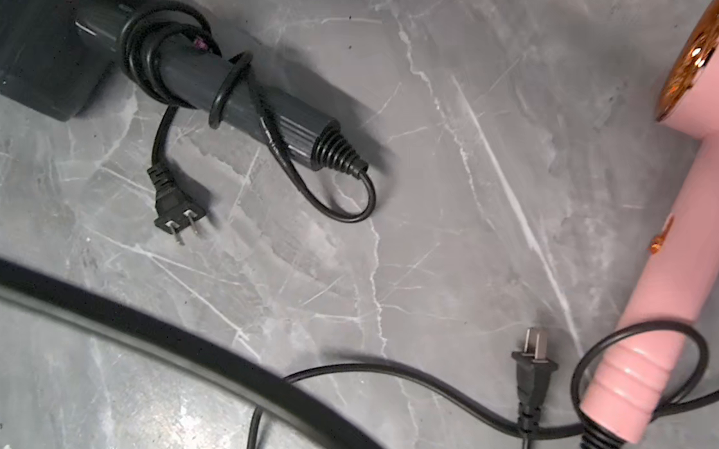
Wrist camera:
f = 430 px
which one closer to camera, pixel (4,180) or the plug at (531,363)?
the plug at (531,363)
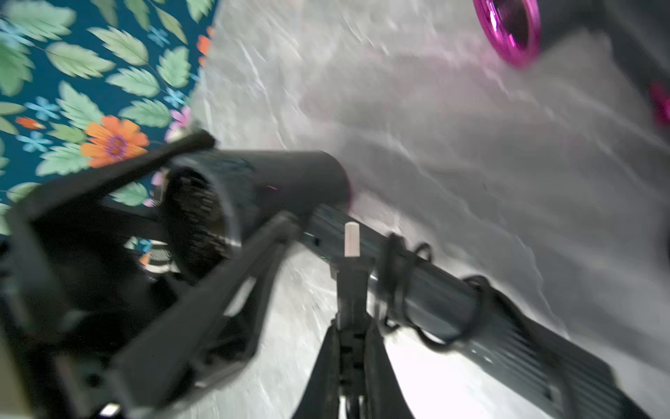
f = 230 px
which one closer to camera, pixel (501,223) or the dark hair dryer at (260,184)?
the dark hair dryer at (260,184)
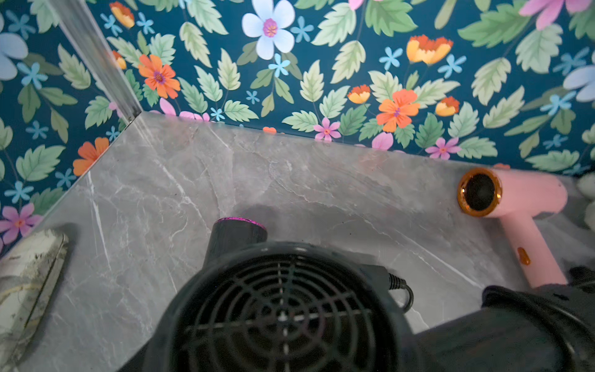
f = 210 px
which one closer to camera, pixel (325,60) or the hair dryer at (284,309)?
the hair dryer at (284,309)
